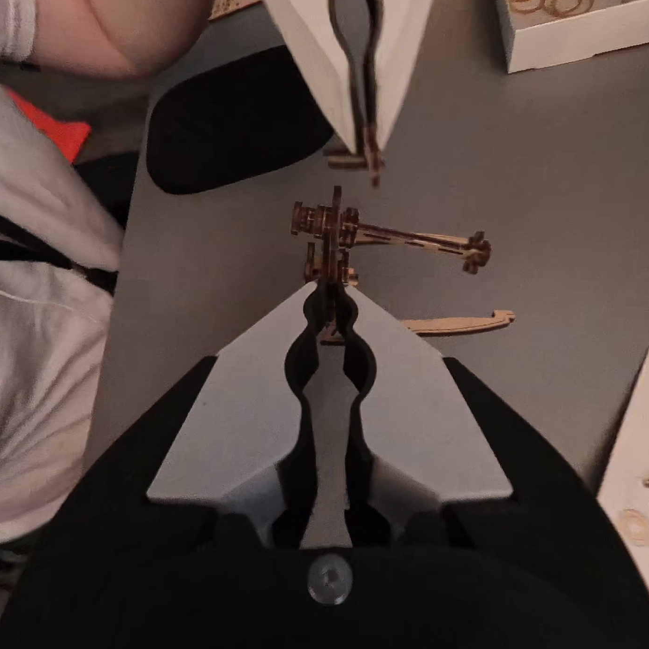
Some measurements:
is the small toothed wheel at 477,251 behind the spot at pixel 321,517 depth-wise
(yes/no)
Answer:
no
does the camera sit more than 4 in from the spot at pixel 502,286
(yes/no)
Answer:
yes
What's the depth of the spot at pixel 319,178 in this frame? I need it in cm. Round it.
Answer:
31 cm
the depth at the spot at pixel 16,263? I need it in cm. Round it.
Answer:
29 cm
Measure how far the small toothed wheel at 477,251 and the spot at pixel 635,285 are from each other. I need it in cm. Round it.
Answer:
14 cm
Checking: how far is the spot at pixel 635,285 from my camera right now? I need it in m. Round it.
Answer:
0.21 m
